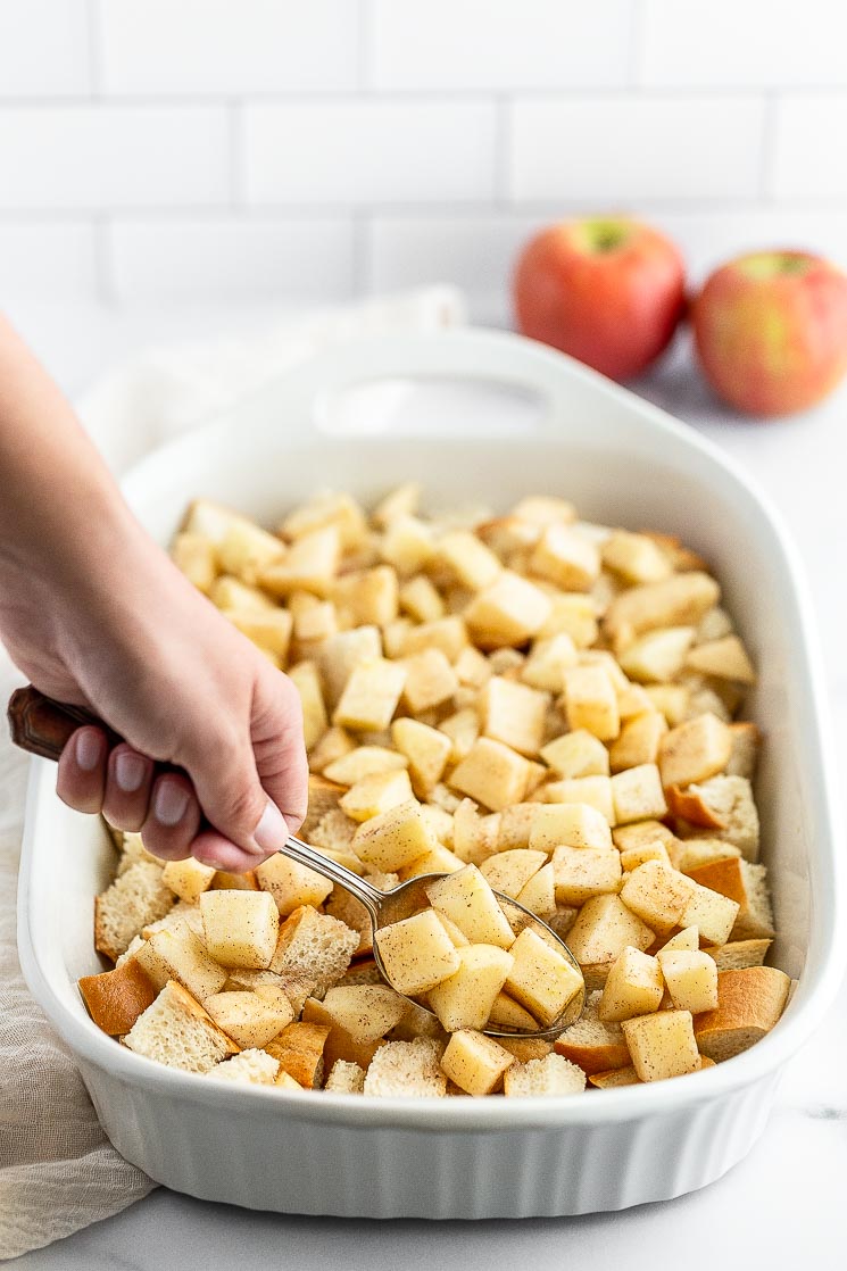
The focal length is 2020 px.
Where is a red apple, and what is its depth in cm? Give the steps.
Pixel: (600, 292)
Opposite edges: (515, 268), (681, 314)
Size in the image = √((681 - 515)² + (314 - 268)²) = 172 px
Real size ≈ 9.0 cm
Depth = focal length × real size / size in the image = 2020 × 9.0 / 172 = 105.7 cm
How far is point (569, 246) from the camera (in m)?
1.058
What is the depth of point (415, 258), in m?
1.157
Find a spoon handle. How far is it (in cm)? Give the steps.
Pixel: (64, 720)
Opposite edges: (10, 702), (379, 897)
Size in the image = √((379 - 10)² + (897 - 702)²) = 417 px
Real size ≈ 13.0 cm
Depth = focal length × real size / size in the image = 2020 × 13.0 / 417 = 63.0 cm
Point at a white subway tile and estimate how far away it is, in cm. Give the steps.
Pixel: (637, 147)
Opposite edges: (513, 149), (762, 141)
Size in the image = √((762 - 513)² + (149 - 141)²) = 249 px
Real size ≈ 13.8 cm
Depth = focal length × real size / size in the image = 2020 × 13.8 / 249 = 112.0 cm
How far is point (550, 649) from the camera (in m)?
0.829
